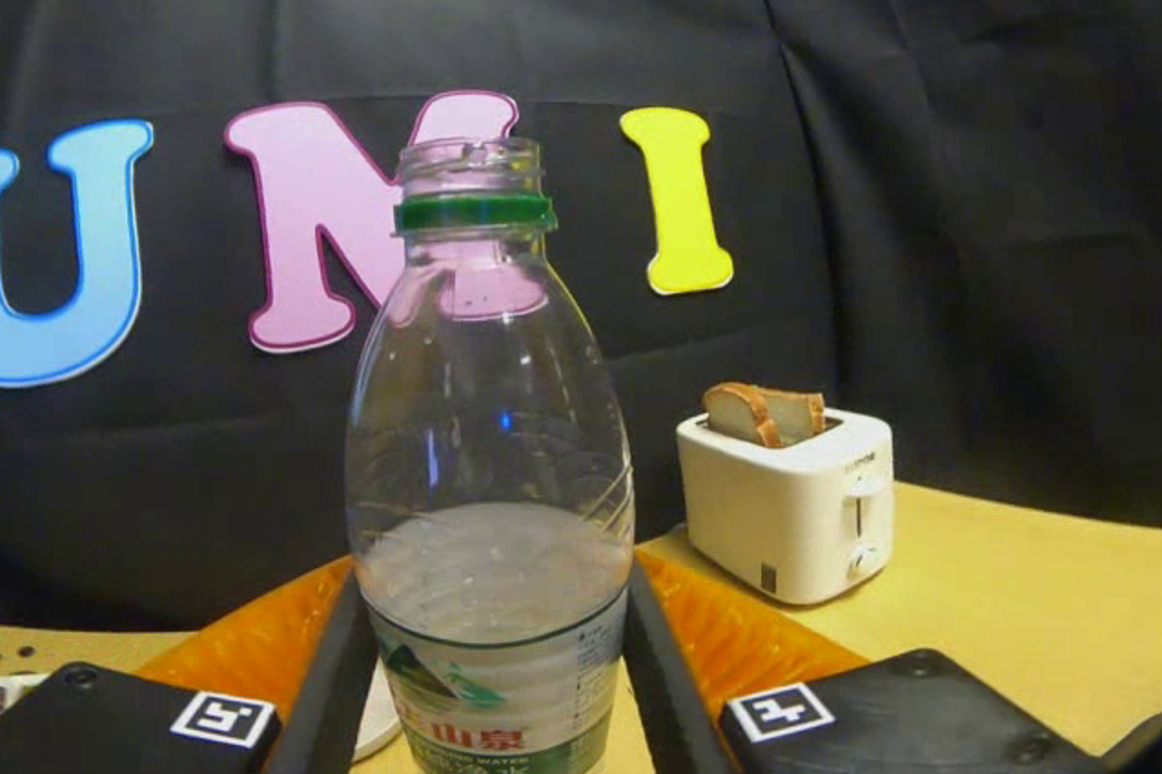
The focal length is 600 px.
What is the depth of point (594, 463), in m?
0.11
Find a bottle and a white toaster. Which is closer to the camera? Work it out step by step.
Bottle: pixel (490, 490), depth: about 10.0 cm
White toaster: pixel (787, 503), depth: about 39.2 cm
Depths: 10.0 < 39.2
Answer: bottle
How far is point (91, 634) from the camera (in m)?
0.46
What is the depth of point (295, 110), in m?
0.60
